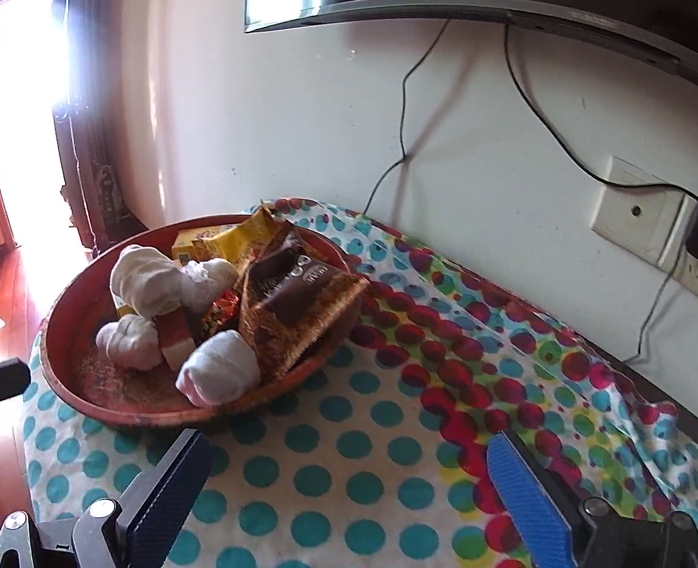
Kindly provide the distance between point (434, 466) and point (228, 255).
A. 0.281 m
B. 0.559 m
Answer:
A
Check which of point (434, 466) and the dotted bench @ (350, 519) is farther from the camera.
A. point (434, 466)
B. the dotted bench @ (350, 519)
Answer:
A
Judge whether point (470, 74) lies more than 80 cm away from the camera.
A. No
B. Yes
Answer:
A
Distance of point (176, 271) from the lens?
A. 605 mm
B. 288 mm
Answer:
B
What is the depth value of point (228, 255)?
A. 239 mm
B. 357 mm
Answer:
B
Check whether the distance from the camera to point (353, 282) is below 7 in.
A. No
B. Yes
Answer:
A
